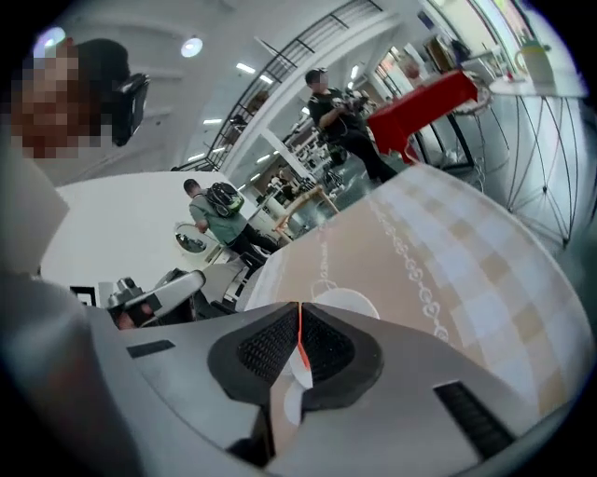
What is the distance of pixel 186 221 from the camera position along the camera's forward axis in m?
2.072

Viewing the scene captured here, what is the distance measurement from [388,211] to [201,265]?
2.484m

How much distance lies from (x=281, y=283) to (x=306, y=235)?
183 millimetres

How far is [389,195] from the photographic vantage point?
0.989 ft

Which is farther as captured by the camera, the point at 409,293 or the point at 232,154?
the point at 232,154

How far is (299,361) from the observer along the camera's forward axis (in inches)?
7.25

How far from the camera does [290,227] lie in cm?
295.6

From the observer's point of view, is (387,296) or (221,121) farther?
(221,121)

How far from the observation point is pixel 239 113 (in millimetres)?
3763

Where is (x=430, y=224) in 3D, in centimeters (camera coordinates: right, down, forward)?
(20.9, -1.7, 18.1)

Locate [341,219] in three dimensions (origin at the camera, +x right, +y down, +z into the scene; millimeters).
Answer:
(117, -45, 387)

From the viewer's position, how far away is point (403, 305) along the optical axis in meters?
0.147

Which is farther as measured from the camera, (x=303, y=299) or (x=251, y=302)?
(x=251, y=302)

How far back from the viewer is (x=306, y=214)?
2.864m

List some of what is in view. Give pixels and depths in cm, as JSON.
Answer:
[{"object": "plate", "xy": [343, 303], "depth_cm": 21.4}]

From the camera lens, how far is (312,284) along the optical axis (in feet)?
0.976

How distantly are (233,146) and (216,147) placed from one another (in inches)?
46.77

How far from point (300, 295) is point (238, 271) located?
3.728 ft
